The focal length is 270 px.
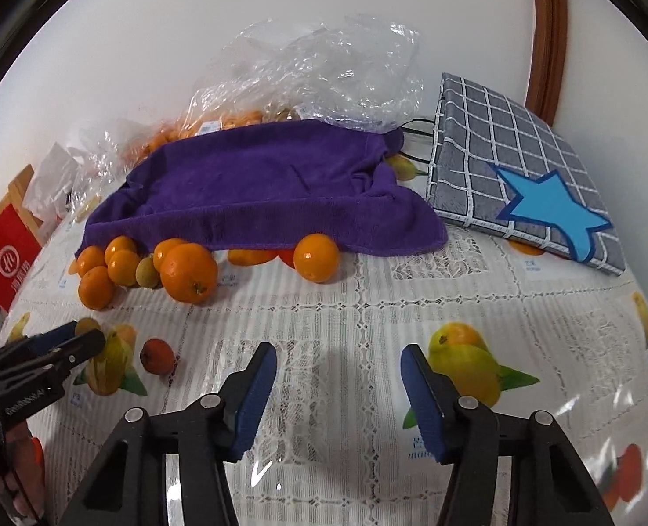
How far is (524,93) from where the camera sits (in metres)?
0.384

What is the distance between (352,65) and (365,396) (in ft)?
1.302

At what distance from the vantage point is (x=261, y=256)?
0.693 ft

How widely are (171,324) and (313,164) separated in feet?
0.733

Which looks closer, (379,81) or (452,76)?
(379,81)

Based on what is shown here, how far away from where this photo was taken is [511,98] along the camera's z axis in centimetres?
40.2

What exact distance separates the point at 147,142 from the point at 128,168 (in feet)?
0.204

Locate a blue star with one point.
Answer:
[522,179]

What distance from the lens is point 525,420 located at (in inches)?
2.25

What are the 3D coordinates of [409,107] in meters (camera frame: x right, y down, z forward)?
(0.106, -0.201, 0.292)

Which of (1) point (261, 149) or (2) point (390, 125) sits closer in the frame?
(2) point (390, 125)

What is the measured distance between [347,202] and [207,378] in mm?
150

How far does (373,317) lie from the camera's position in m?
0.165

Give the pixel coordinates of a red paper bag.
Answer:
(8, 256)

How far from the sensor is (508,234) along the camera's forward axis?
19.3 cm

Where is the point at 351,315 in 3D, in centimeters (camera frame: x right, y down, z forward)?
(1.7, 3.3, 16.8)

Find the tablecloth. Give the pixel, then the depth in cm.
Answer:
[377,315], 16.6 cm

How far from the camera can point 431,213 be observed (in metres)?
0.199

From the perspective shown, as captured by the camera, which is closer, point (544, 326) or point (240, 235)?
point (544, 326)

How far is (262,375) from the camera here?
9.4 cm
